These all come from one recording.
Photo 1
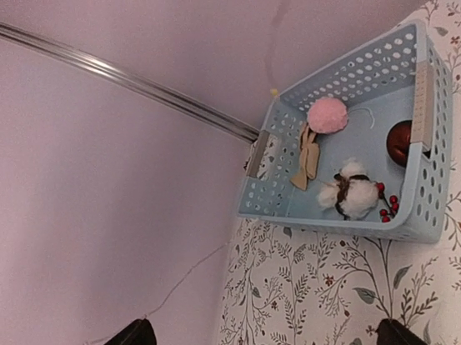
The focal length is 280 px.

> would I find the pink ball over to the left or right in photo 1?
right
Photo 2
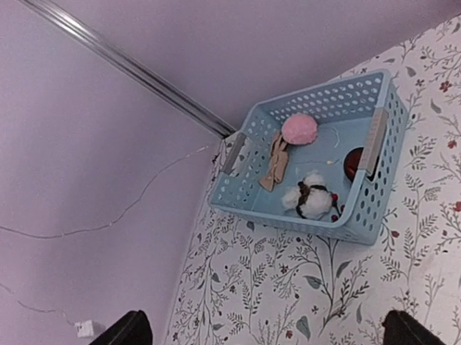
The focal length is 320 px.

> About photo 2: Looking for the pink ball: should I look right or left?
right
